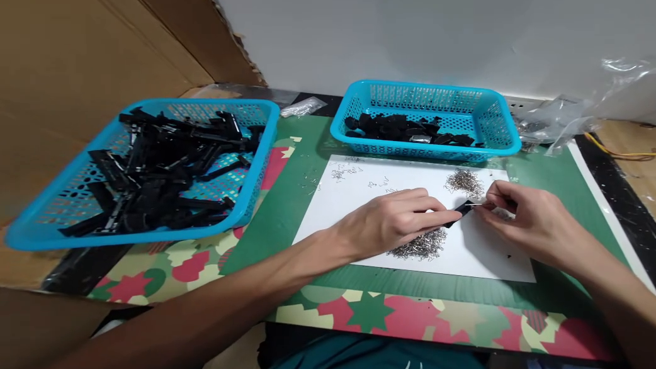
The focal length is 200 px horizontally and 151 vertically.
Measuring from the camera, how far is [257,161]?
0.29 meters

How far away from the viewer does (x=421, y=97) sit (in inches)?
13.80

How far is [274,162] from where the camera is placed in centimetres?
36.4

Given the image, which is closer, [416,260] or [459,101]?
[416,260]

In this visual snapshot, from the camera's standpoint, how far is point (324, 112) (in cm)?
43.0

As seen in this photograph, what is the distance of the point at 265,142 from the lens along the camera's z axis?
308mm

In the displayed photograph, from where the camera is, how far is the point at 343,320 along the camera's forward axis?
22.1 centimetres

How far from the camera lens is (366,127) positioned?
0.30 meters

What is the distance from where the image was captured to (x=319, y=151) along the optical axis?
14.18 inches

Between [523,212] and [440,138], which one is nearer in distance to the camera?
[523,212]

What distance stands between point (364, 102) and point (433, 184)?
0.855 ft

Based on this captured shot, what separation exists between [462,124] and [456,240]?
29.9 cm

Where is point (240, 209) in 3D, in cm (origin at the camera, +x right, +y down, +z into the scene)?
(-8.7, 3.5, 25.2)

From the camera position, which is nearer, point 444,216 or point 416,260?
point 444,216

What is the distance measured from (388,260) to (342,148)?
0.24m

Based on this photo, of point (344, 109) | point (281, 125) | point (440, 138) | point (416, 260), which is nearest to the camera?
point (416, 260)

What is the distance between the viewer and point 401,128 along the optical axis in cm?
27.2

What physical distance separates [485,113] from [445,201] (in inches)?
10.02

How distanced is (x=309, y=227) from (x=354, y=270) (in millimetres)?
90

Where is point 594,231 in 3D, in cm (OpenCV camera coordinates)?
(36.6, 9.1, 19.1)

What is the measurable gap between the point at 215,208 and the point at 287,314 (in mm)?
181

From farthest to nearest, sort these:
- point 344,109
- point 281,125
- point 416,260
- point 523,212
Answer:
point 281,125, point 344,109, point 416,260, point 523,212

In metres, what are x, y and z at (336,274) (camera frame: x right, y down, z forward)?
(0.011, 0.138, 0.245)
